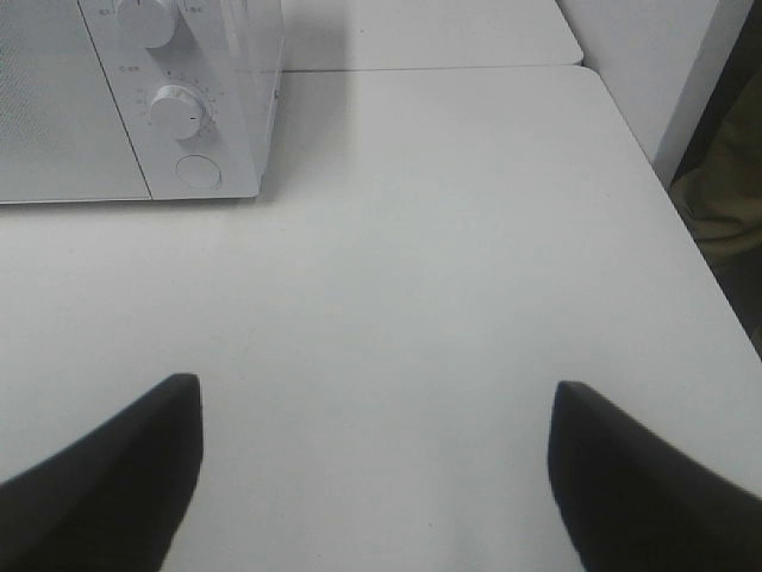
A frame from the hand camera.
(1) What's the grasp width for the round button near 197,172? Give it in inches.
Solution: 1.4 in
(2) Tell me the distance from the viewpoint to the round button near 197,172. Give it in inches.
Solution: 19.6 in
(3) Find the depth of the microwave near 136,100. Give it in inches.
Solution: 17.6 in
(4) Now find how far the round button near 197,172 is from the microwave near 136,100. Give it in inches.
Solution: 2.9 in
